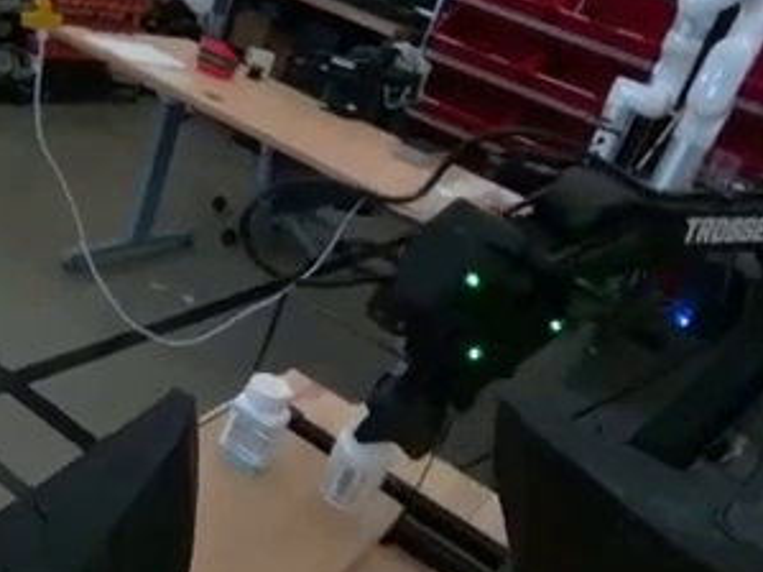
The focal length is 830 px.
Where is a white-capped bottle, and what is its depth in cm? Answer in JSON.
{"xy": [261, 407], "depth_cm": 74.1}
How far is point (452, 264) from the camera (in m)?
0.531
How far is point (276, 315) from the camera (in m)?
3.212
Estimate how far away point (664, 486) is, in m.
0.078
